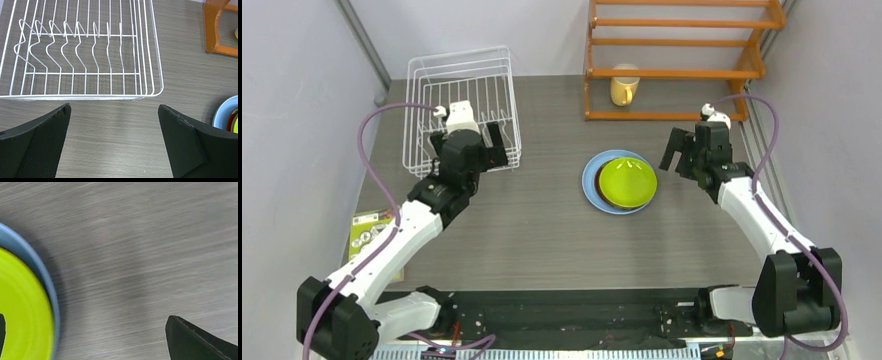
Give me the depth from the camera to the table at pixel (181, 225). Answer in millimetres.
254
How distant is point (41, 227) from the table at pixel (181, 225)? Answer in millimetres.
127
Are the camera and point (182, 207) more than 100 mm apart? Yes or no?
yes
